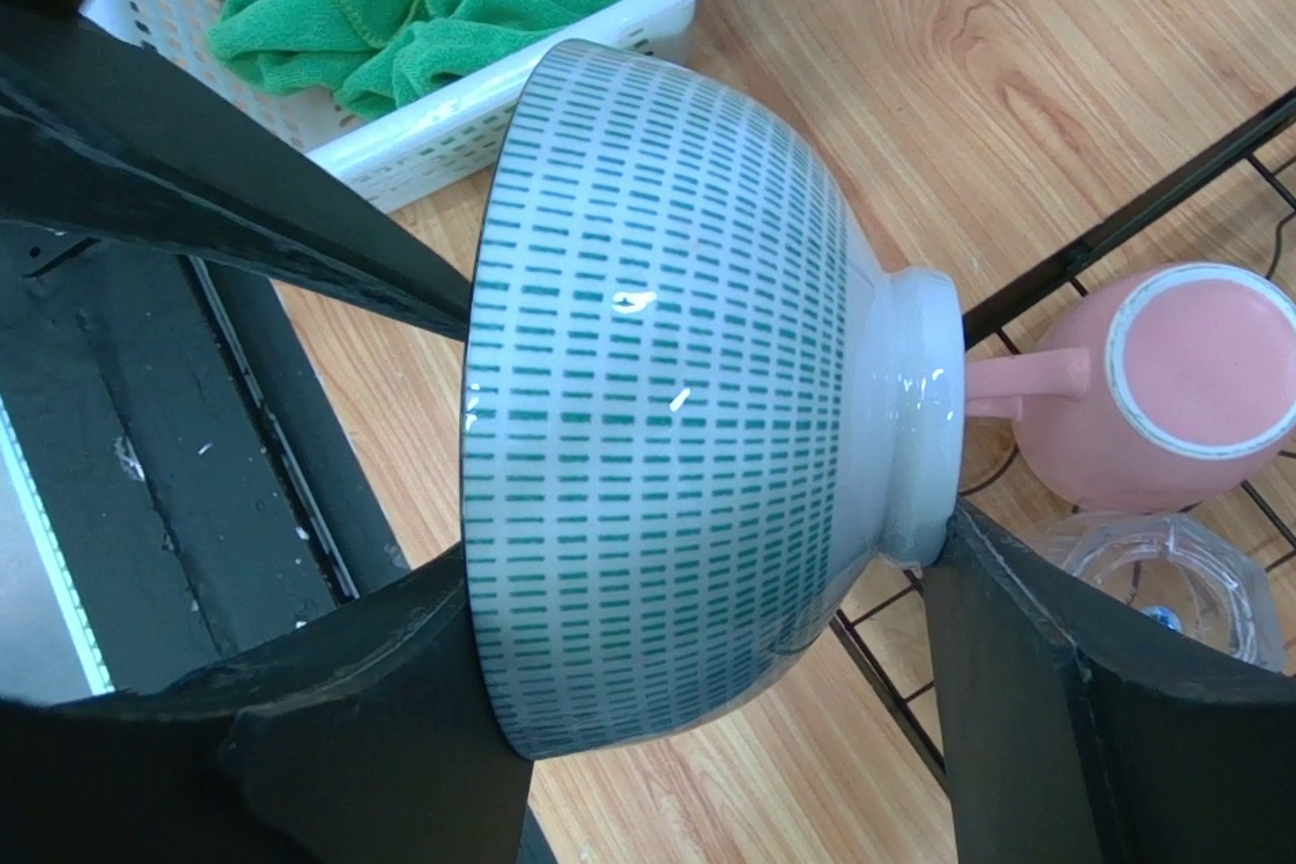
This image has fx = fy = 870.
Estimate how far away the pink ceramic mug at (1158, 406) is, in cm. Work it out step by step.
Actual span ≈ 7.1 cm
Edges: (1094, 292), (1210, 496)
Apparent span = sqrt((1210 - 1094)^2 + (496 - 292)^2) = 235 px
Depth = focal length * actual span / apparent span = 870 * 7.1 / 235 = 26.3 cm
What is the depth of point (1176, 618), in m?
0.253
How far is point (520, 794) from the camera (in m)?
0.125
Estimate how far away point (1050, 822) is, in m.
0.082
